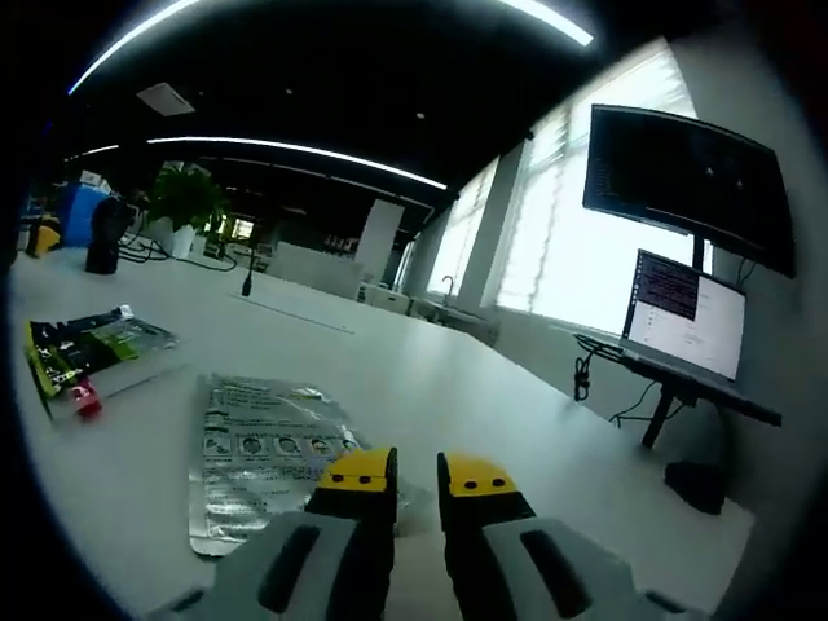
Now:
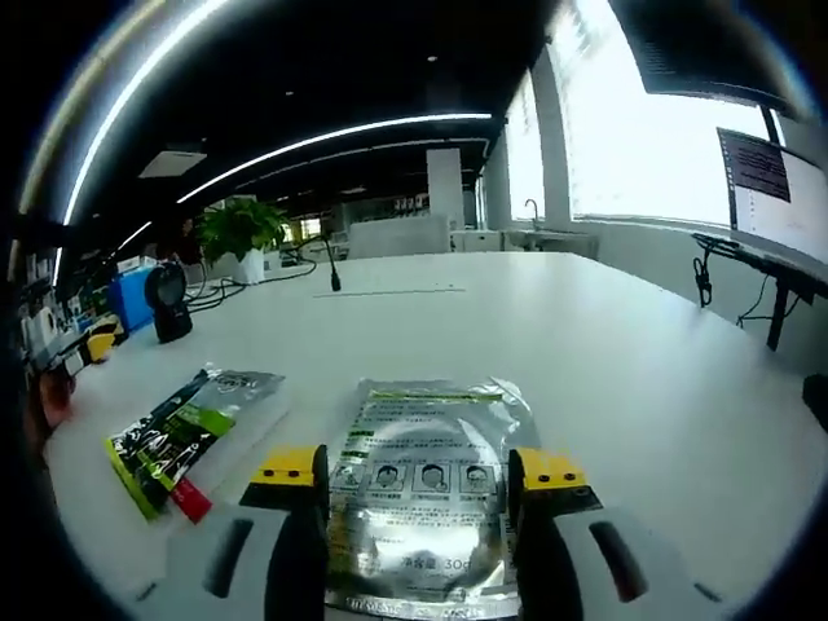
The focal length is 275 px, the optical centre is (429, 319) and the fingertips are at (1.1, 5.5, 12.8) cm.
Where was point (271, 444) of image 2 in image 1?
[161, 384]
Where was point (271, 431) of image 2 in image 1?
[167, 373]
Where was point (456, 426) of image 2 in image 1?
[289, 415]
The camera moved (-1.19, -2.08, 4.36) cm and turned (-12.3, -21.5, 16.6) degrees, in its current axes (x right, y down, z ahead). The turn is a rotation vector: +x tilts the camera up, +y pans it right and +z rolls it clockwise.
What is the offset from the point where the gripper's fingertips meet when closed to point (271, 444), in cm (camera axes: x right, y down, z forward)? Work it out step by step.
Same point in image 1: (161, 384)
Lens distortion: too large to triangulate
Estimated depth ≈ 13.7 cm
Right of the camera ≈ -9.9 cm
Down from the camera ≈ 7.8 cm
From the fingertips = (right, down, depth) - fingertips = (-9.9, 7.8, 13.7) - (1.1, 5.5, 12.8) = (-11.0, 2.3, 0.9) cm
If I closed now, would that point be between the fingertips? no
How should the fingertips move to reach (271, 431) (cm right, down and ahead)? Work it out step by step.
Same point in image 1: (167, 373)
Lens distortion: too large to triangulate
Estimated depth ≈ 14.8 cm
Right of the camera ≈ -10.5 cm
Down from the camera ≈ 7.4 cm
From the fingertips = (right, down, depth) - fingertips = (-10.5, 7.4, 14.8) - (1.1, 5.5, 12.8) = (-11.6, 1.9, 2.0) cm
If I closed now, would that point be between the fingertips? no
